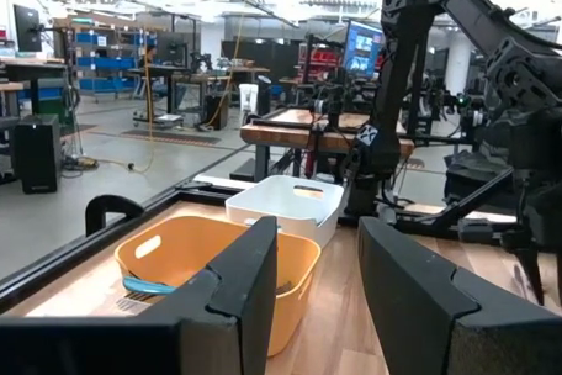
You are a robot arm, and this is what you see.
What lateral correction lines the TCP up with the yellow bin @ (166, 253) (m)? left by 0.162 meters
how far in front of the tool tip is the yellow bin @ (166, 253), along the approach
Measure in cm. 34.1 centimeters
